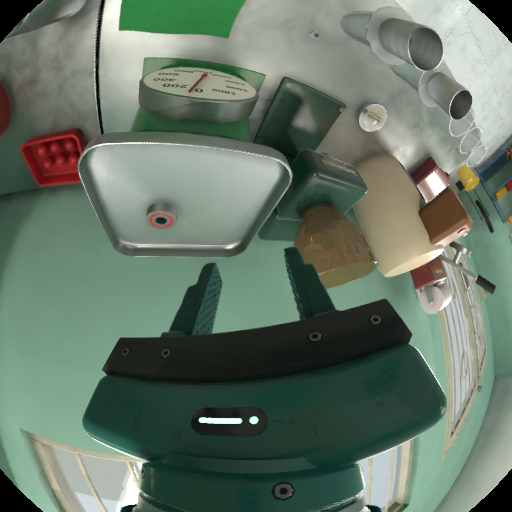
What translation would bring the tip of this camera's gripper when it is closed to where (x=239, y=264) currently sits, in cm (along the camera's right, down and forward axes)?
(-3.3, 1.1, 28.6)

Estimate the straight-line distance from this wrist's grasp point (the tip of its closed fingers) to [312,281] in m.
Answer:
0.061

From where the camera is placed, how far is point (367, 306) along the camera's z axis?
0.060 m

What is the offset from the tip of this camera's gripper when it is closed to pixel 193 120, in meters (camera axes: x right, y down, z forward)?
(-0.059, -0.142, 0.008)

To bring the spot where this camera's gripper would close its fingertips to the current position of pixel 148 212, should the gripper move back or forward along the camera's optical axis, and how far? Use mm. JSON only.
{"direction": "forward", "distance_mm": 34}

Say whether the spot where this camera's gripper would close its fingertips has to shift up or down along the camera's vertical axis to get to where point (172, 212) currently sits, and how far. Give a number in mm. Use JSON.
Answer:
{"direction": "up", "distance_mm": 54}

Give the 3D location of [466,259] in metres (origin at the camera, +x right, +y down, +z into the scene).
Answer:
(2.613, 0.043, 1.500)

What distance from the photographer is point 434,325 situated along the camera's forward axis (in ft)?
2.098

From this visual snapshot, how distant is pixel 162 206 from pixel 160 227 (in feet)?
0.106

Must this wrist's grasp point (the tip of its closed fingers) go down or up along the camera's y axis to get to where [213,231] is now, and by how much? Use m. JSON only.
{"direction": "up", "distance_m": 0.041}

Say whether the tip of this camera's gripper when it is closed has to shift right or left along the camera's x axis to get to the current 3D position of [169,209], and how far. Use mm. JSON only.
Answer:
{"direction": "left", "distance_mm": 87}

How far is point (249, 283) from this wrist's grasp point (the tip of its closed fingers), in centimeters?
28.0

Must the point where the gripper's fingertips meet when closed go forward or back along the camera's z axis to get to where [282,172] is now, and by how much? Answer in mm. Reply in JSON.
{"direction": "forward", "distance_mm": 29}

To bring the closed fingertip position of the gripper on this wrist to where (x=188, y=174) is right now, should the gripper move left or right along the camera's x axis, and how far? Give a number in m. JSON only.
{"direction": "left", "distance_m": 0.059}

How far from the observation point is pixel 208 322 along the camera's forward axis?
0.357ft

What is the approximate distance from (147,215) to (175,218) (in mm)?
31

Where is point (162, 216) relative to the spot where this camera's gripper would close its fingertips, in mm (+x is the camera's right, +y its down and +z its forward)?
(-96, -50, 42)

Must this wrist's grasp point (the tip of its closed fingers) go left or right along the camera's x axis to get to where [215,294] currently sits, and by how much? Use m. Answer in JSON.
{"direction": "left", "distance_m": 0.024}

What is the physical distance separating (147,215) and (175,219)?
0.104 ft

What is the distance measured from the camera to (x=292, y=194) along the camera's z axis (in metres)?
0.272
